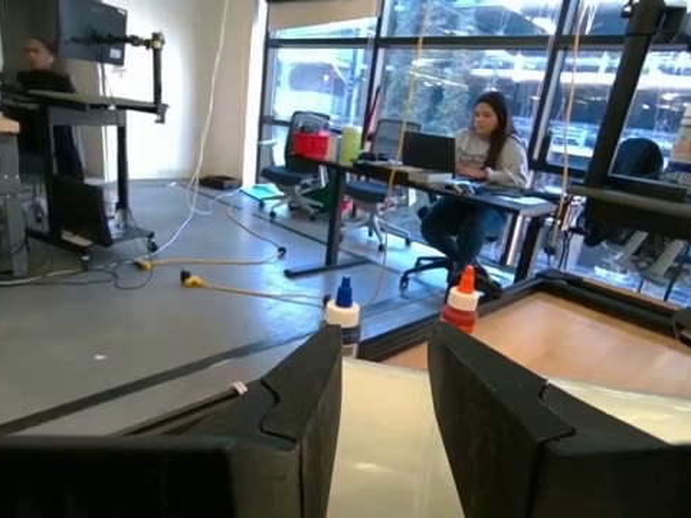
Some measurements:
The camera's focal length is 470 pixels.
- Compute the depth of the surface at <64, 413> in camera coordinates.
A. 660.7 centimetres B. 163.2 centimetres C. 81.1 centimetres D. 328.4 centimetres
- B
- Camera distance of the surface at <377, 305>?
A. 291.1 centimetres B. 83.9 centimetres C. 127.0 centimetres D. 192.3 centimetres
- A
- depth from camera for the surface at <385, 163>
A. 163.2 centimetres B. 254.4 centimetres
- B
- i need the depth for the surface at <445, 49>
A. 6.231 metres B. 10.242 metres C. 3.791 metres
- C
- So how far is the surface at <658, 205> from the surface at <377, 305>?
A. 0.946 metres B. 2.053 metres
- B
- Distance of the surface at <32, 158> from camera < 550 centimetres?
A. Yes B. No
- A
